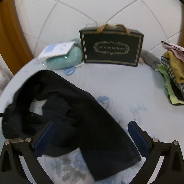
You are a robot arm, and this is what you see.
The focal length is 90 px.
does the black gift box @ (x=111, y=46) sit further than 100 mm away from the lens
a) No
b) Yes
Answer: b
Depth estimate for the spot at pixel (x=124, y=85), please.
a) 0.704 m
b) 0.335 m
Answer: b
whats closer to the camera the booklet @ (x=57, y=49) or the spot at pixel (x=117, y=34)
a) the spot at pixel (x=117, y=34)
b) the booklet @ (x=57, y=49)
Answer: a
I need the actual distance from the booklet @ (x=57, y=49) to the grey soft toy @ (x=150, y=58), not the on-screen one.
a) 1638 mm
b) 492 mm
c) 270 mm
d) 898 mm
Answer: b
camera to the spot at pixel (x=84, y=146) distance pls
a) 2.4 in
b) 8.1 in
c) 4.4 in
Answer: b
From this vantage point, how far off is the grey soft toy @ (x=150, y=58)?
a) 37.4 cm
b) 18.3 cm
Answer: a
